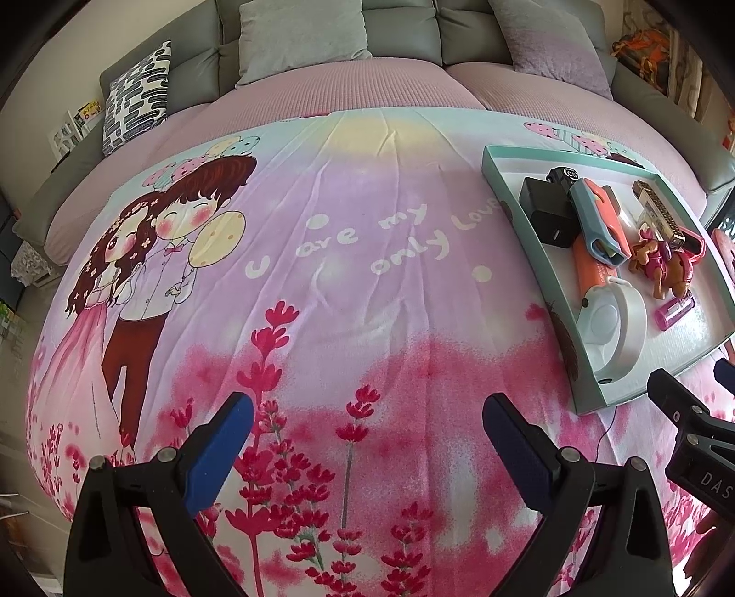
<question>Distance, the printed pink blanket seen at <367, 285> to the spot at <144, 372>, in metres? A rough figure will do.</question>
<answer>roughly 0.19 metres</answer>
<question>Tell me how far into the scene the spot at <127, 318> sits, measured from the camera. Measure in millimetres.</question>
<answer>roughly 197 millimetres</answer>
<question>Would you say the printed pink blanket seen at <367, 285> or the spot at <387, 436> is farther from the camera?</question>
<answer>the printed pink blanket seen at <367, 285></answer>
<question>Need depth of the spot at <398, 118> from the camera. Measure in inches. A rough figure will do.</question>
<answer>roughly 12 inches</answer>
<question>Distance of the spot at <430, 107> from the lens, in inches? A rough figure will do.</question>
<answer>roughly 13 inches</answer>
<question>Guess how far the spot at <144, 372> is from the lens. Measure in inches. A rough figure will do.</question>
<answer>roughly 7 inches</answer>
